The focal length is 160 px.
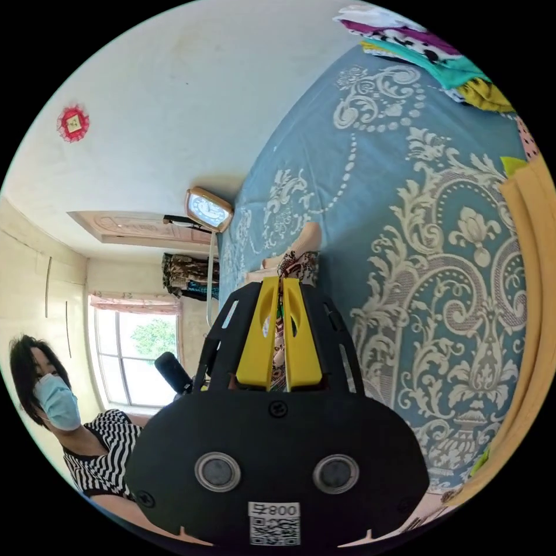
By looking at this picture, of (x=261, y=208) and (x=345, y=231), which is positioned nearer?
(x=345, y=231)

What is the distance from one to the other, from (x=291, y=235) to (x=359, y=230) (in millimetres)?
227

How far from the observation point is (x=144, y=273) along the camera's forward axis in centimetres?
289.5

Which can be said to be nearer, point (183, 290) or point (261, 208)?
point (261, 208)

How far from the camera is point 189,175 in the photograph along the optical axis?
0.88 m

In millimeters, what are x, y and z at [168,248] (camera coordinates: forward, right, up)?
(2289, -1779, 494)

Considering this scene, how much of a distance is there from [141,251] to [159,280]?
0.89 m

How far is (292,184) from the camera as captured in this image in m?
0.46

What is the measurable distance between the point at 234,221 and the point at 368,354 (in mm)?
1139

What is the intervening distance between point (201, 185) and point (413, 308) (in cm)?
130.7

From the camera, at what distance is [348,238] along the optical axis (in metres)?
0.27

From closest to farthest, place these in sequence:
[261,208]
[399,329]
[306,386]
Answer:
[306,386], [399,329], [261,208]

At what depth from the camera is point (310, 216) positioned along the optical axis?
1.245 ft

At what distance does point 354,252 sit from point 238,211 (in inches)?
38.13

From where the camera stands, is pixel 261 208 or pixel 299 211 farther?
pixel 261 208

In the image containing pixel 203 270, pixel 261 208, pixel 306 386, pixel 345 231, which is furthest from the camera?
pixel 203 270

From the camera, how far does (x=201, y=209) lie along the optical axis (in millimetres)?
1217

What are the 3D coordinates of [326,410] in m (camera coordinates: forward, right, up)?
(0.042, 0.016, -0.044)

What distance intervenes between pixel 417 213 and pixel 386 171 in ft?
0.30

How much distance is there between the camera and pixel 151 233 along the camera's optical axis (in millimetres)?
1893

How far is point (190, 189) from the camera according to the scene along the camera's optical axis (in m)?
0.97

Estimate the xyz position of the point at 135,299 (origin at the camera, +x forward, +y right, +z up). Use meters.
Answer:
(2.710, -3.092, -0.445)

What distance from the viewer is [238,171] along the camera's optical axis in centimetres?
89.1
